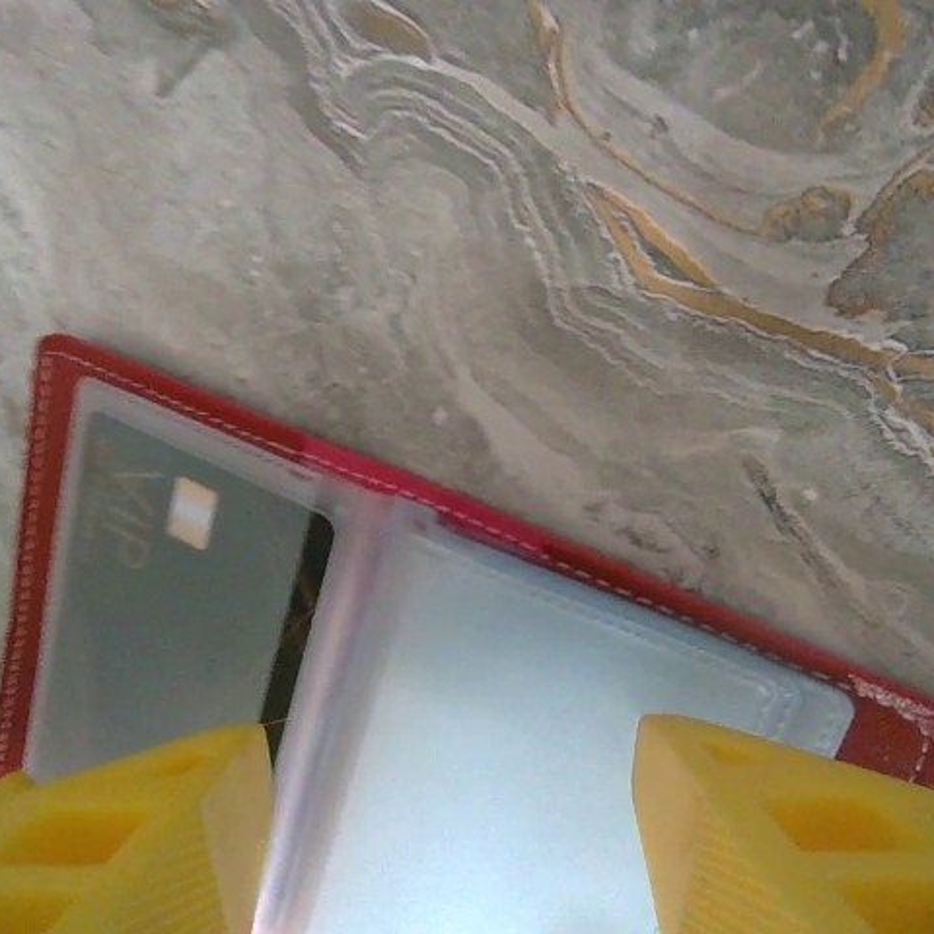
left/right distance from the fingertips to the red card holder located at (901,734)
Tell me briefly.
5.9 cm right, approximately.
depth from camera for the red card holder
Tell me briefly.
Somewhere near 9.9 cm.
